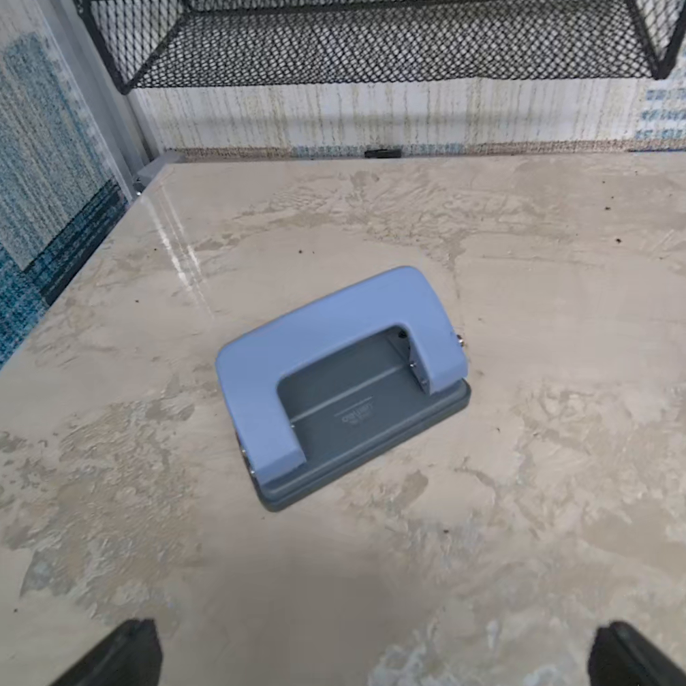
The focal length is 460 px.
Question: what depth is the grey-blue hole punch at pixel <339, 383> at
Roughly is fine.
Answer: Roughly 0.21 m

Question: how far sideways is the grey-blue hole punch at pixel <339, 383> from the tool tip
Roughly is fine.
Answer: 0.02 m to the left

